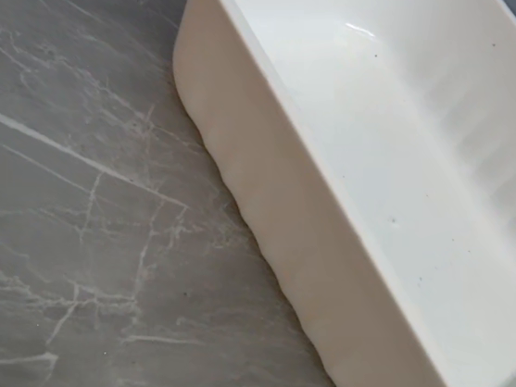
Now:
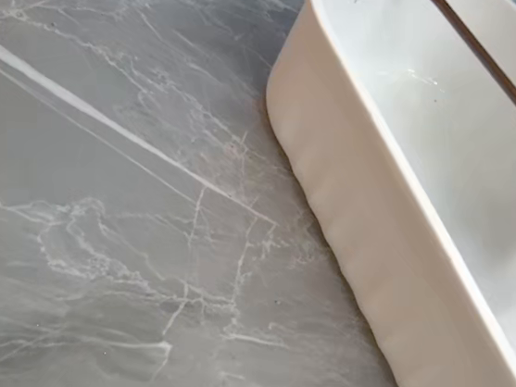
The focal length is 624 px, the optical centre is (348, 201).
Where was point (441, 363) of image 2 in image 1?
[364, 350]
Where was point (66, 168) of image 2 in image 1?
out of view
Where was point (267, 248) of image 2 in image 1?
[175, 235]
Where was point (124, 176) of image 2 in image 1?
[0, 169]
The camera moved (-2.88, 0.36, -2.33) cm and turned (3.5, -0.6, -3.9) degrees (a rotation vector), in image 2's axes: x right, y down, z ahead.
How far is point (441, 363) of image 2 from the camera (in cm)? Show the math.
In image 1: (364, 350)
Lens distortion: small, but non-square pixels can throw off triangulation
Depth: about 21.8 cm
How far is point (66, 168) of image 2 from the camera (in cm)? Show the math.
In image 1: out of view, so can't triangulate
Depth: about 21.7 cm
